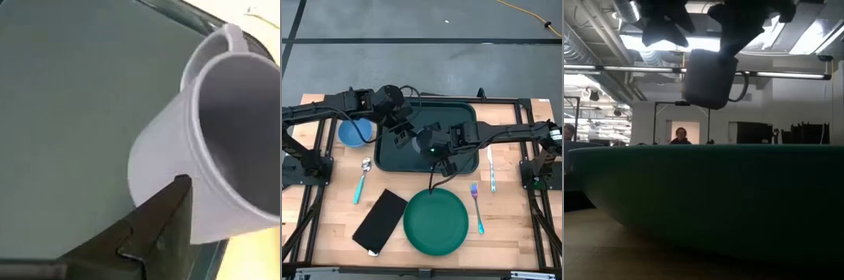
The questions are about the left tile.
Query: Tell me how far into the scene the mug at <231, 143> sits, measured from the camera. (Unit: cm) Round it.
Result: I'd estimate 23cm.
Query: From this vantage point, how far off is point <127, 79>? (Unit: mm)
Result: It's roughly 401mm from the lens.
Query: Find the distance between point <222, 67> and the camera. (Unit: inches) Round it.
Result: Its depth is about 7in.
